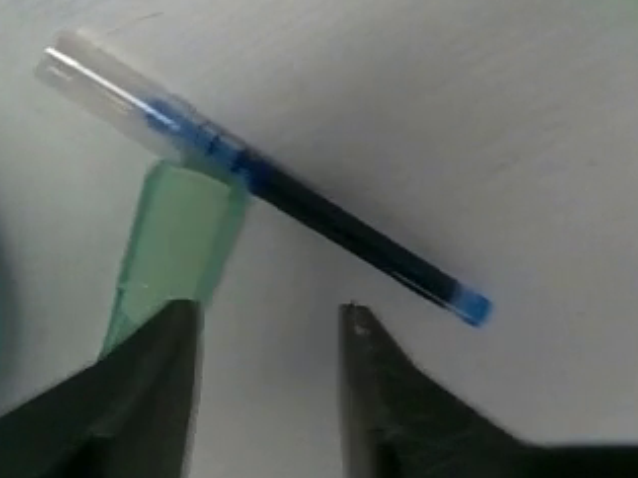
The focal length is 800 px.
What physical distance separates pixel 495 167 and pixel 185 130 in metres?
0.085

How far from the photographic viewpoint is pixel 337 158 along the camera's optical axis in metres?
0.218

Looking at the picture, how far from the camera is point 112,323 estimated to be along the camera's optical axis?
0.773 ft

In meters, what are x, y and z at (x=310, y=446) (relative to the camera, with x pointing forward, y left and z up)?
(0.255, 0.003, -0.066)

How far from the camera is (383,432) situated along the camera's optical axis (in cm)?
8.8

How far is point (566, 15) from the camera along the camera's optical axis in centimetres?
20.3

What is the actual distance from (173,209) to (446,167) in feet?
0.248

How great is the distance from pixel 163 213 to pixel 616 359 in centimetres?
14.1

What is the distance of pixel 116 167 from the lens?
219 millimetres

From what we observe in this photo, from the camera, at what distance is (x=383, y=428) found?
0.089m

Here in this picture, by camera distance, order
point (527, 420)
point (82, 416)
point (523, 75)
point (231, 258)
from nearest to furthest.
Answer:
point (82, 416), point (523, 75), point (231, 258), point (527, 420)

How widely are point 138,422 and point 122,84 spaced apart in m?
0.129

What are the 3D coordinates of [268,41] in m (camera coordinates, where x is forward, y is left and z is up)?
(0.206, 0.013, 0.051)

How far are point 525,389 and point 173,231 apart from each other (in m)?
0.117

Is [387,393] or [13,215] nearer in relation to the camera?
[387,393]

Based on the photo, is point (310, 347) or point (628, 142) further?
point (310, 347)

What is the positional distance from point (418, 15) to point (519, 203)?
5.9 centimetres

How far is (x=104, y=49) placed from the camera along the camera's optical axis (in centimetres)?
20.7

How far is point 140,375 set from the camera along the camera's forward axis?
0.107 meters

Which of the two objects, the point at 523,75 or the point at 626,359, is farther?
the point at 626,359

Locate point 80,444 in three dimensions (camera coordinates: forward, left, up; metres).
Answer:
(0.081, 0.025, -0.021)

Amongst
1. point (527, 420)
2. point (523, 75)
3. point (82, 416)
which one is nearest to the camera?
point (82, 416)

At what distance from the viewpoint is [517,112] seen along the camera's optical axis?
213mm
